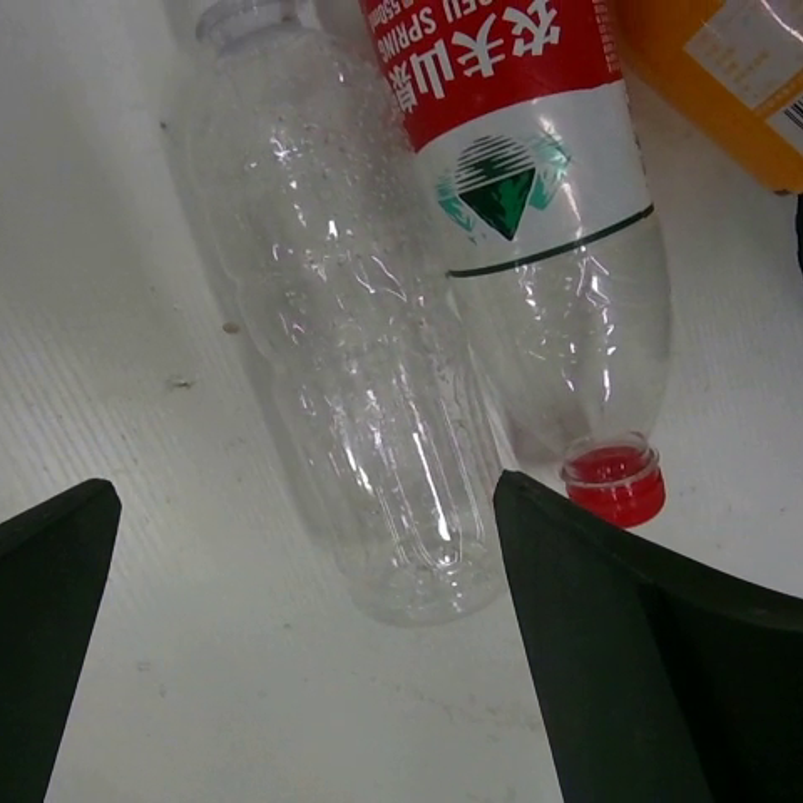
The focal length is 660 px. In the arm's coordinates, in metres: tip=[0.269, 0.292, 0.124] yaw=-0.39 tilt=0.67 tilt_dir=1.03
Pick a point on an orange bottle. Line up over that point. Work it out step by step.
Orange bottle: at (762, 71)
Where the gripper would land: (285, 402)
Gap right in the image ≈ 0.128 m
Gap up in the image ≈ 0.098 m
Image right, in the arm's axes = (cos(yaw), sin(yaw)) = (cos(-0.39), sin(-0.39)) = (0.925, -0.380)
Image up, in the arm's axes = (-sin(yaw), cos(yaw)) = (0.380, 0.925)
Move = gap right * image right + gap up * image up = 0.128 * (0.925, -0.380) + 0.098 * (0.380, 0.925) = (0.156, 0.042) m
Goal = tip + move = (0.269, 0.292) + (0.156, 0.042) = (0.425, 0.334) m
Distance to move = sqrt(0.156^2 + 0.042^2) = 0.162 m
Lined up already (within 0.02 m)? 0.162 >= 0.02, so no
